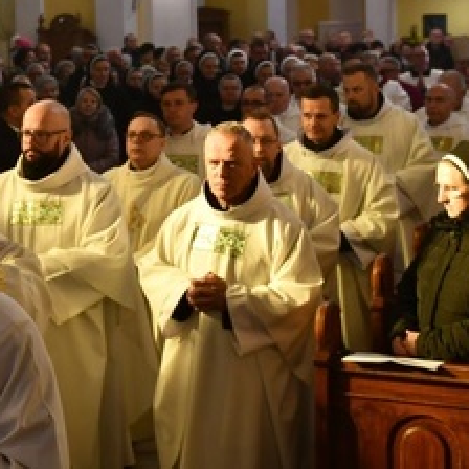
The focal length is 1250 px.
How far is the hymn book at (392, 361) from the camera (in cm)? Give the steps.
Edge pixels: (343, 356), (443, 366)
True span ≈ 35.4 cm
Apparent span = sqrt((443 - 343)^2 + (366 - 356)^2) = 100 px
Distance = focal length * true span / apparent span = 1250 * 35.4 / 100 = 442.5 cm
